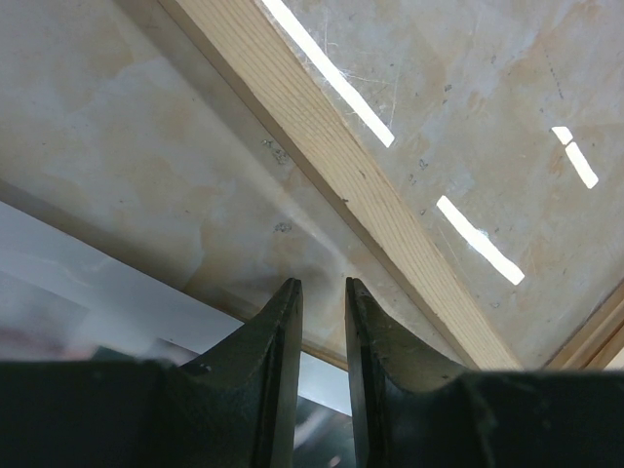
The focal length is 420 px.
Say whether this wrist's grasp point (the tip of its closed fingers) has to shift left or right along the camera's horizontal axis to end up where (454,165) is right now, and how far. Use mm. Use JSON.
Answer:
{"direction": "right", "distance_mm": 53}

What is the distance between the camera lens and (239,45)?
115 mm

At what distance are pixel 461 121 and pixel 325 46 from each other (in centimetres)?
6.2

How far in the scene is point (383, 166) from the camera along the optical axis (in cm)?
15.2

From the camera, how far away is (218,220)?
13.5cm

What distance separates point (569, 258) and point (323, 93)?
0.162m

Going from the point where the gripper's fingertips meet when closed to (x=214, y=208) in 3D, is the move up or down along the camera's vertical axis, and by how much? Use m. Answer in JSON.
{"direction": "up", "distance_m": 0.027}

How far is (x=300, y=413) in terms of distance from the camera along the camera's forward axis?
167 millimetres

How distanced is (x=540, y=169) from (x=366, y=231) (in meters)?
0.096

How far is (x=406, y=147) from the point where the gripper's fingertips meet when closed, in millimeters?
60

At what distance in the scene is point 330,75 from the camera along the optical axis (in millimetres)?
134

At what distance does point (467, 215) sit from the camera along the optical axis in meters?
0.176

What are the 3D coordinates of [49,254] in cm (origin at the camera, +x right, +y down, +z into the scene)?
(-7.1, 0.6, 11.5)

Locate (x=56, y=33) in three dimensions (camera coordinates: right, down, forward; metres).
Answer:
(-0.063, -0.049, 0.103)

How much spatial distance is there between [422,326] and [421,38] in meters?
0.117

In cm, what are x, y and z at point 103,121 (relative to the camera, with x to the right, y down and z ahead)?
(-5.6, -3.0, 11.3)

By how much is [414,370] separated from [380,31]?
0.358 ft

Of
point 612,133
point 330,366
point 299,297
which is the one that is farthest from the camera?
point 612,133

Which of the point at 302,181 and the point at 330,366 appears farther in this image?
the point at 330,366

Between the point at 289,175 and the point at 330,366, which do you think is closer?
the point at 289,175

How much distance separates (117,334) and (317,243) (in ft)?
0.232

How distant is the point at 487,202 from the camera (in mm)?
178

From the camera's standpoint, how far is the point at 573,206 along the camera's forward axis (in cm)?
20.1

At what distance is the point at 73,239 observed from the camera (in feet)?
0.384

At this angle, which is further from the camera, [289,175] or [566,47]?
[566,47]

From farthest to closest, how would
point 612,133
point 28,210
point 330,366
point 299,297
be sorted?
point 612,133
point 330,366
point 299,297
point 28,210

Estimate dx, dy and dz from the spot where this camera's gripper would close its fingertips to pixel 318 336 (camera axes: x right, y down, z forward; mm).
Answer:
(-1, 21, 16)
